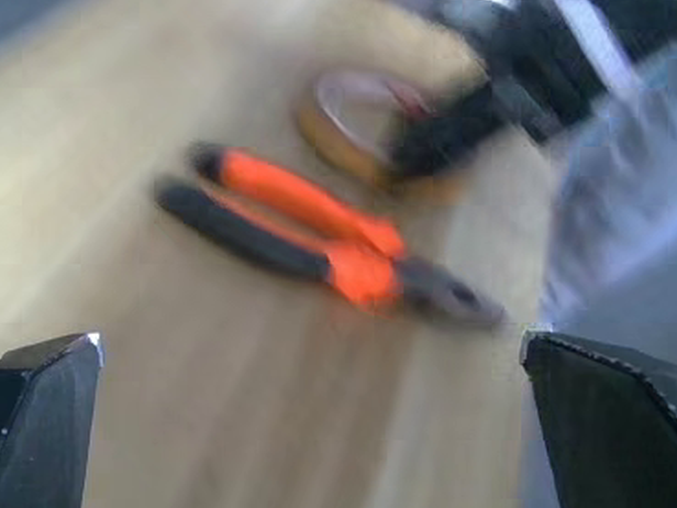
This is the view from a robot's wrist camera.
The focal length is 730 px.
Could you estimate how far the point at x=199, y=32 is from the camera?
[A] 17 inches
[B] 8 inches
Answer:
[A] 17 inches
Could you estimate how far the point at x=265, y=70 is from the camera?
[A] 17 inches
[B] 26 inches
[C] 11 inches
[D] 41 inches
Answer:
[A] 17 inches
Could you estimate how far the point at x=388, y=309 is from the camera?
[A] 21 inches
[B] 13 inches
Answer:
[B] 13 inches
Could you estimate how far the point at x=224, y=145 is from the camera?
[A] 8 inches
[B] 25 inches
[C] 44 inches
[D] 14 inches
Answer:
[D] 14 inches
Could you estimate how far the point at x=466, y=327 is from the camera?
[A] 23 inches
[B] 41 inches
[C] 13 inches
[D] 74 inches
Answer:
[C] 13 inches
